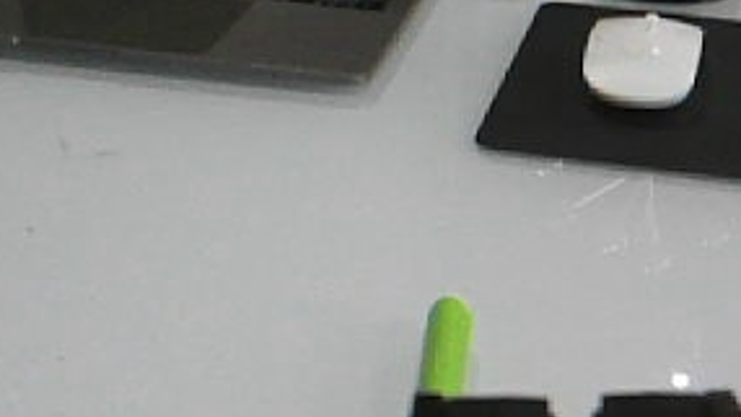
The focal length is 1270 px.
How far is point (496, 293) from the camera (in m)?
0.480
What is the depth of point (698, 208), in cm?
55.2
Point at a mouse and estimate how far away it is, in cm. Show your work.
Position in the image: (641, 60)
Edges: (584, 50), (696, 69)
Apparent span = √((696 - 584)² + (69 - 50)²) = 114 px
True span ≈ 5.7 cm
Distance from the camera = focal length × true span / apparent span = 1270 × 5.7 / 114 = 63.5 cm
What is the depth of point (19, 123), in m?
0.581
